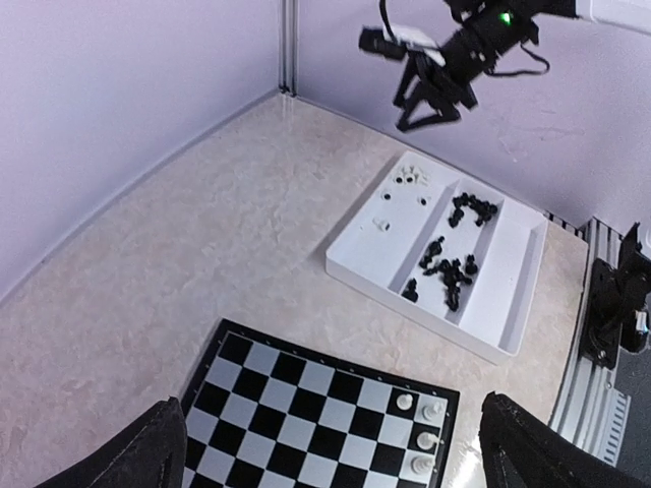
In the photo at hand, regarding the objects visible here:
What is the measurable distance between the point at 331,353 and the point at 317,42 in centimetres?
62.4

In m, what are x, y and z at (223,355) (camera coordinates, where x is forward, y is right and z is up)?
(0.373, -0.114, -0.121)

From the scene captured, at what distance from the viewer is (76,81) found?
1.265 feet

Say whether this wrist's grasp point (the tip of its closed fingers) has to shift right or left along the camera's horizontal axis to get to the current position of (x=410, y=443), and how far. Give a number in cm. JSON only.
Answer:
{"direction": "right", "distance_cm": 8.4}

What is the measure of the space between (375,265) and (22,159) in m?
0.522

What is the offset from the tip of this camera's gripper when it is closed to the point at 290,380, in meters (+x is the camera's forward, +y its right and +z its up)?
(0.267, -0.040, -0.092)

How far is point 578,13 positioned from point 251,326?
0.494m

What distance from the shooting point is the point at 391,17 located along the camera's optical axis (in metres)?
0.561

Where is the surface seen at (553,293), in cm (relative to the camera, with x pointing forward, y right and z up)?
(46.4, 34.0, -7.3)

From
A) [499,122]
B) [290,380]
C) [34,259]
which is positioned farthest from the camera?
[499,122]

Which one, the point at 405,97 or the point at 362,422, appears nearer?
the point at 362,422

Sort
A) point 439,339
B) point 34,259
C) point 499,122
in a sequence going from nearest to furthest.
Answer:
point 439,339 < point 34,259 < point 499,122

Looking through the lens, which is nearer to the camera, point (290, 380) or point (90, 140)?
point (290, 380)

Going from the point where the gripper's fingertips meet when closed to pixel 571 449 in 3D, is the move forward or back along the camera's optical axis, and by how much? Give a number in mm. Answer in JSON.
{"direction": "back", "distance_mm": 37}

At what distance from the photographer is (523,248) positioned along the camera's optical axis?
510 mm

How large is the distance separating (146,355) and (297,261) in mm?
228

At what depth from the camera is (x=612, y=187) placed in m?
0.513

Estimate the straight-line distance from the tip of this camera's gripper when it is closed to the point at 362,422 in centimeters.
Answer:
27.8

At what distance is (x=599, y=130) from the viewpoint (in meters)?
0.470

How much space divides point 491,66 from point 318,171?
32.6 cm

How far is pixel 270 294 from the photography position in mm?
443

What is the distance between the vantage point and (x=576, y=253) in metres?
0.515

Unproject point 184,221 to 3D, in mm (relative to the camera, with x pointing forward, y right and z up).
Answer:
(508, -213, 36)

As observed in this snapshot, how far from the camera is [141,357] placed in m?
0.377

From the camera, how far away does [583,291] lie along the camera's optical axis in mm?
470

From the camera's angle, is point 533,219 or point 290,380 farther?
point 533,219

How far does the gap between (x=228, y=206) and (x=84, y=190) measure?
0.251 m
